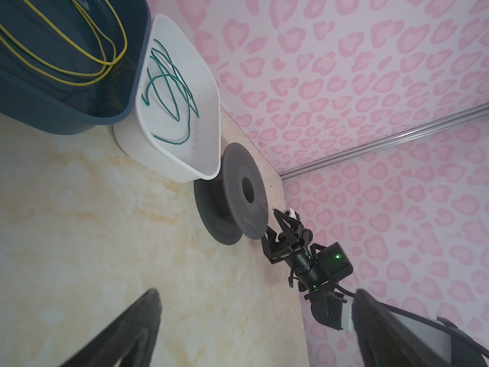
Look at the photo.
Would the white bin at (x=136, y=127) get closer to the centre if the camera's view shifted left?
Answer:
yes
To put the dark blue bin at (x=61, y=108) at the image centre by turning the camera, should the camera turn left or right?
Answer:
left
